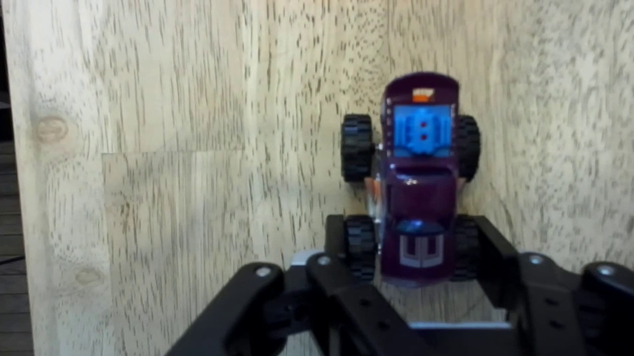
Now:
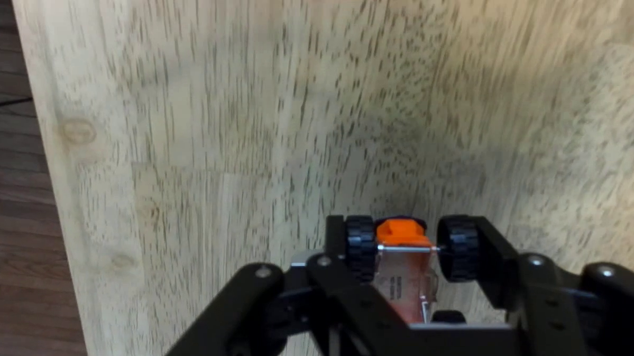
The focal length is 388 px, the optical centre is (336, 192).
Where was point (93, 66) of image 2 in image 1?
[69, 61]
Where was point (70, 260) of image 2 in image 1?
[30, 288]
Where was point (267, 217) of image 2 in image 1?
[244, 197]
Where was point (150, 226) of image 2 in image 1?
[119, 227]
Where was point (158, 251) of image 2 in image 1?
[128, 258]
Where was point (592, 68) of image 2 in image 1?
out of view
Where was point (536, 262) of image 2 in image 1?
on the gripper
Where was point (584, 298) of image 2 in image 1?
on the gripper
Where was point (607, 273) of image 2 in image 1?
on the gripper
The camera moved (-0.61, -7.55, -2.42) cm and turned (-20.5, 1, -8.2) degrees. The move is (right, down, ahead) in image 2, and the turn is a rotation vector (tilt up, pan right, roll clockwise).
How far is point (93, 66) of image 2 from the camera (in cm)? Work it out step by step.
Same point in image 1: (69, 61)
Lens distortion: small
With the camera's turn undone = (69, 61) rotated by (20.5, -1, 8.2) degrees = (29, -180)
Disparity in y = -180 - 66 = -246 px
Pixels from centre = -180 - 192 = -372 px
Depth = (focal length × move down - pixels from centre × move ahead) / disparity = (388 × (-7.55) - (-372) × (-2.42)) / (-246) = (-2929.4 - 900.24) / (-246) = -3829.64 / (-246) = 15.6 cm
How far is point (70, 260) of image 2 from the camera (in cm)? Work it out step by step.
Same point in image 1: (30, 288)
Lens distortion: small
With the camera's turn undone = (30, 288) rotated by (20.5, -1, 8.2) degrees = (19, 102)
Disparity in y = 102 - 260 = -158 px
Pixels from centre = 102 - 192 = -90 px
Depth = (focal length × move down - pixels from centre × move ahead) / disparity = (388 × (-7.55) - (-90) × (-2.42)) / (-158) = (-2929.4 - 217.8) / (-158) = -3147.2 / (-158) = 19.9 cm
